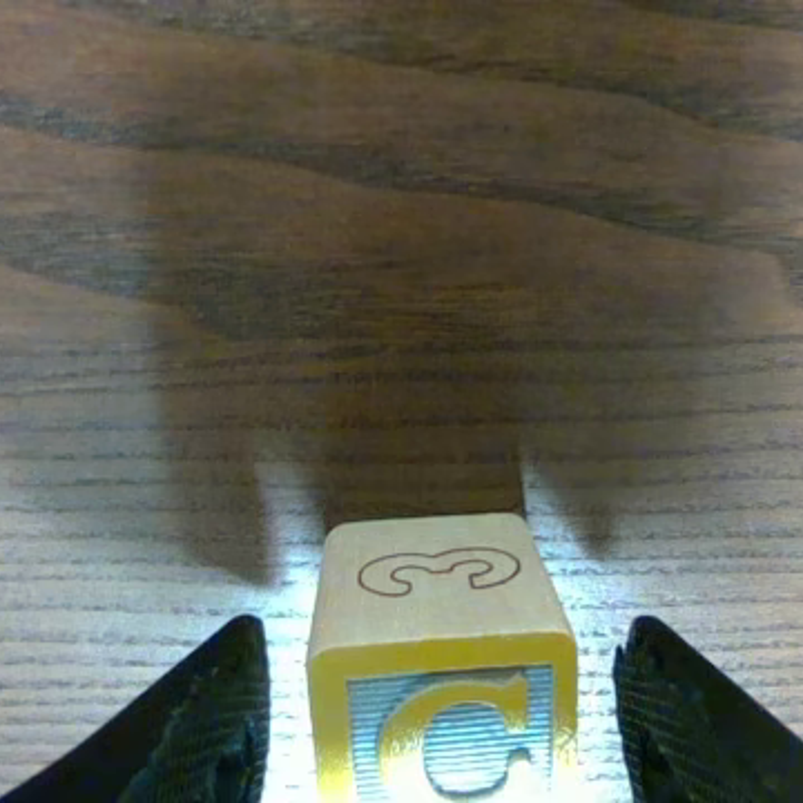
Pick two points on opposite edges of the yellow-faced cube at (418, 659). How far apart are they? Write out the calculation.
Physical span ≈ 2.9 cm
Edge pixels: (308, 659), (574, 659)
Span in the image = 574 - 308 = 266 px
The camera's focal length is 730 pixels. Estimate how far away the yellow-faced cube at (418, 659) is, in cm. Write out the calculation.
Distance from the camera = focal length · physical span / span in the image = 730 · 2.9 / 266 = 8.0 cm
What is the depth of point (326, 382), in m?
0.099
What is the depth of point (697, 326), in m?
0.101
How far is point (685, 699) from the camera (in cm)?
7.0
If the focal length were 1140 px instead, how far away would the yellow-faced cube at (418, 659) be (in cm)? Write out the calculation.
Distance from the camera = focal length · physical span / span in the image = 1140 · 2.9 / 266 = 12.4 cm
